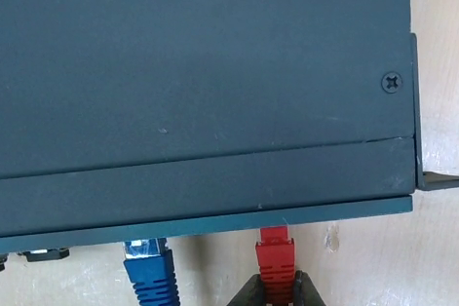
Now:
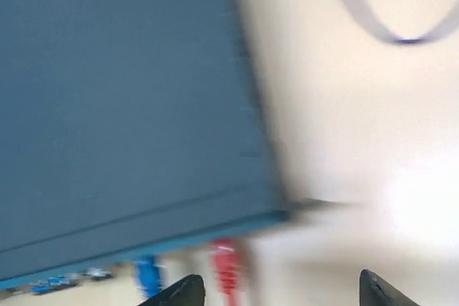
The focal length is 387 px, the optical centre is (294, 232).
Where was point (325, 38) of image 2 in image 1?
out of view
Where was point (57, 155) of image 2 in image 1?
out of view
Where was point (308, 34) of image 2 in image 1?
out of view
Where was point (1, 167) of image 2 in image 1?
out of view
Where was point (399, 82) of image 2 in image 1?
out of view
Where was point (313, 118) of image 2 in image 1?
out of view
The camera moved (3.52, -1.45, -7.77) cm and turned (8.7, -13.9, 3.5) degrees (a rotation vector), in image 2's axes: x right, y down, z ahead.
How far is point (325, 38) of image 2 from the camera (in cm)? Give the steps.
In image 1: out of view, so can't triangulate
Estimated depth ≈ 21.3 cm
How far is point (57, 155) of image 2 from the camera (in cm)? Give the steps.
In image 1: out of view, so can't triangulate
Estimated depth ≈ 20.1 cm
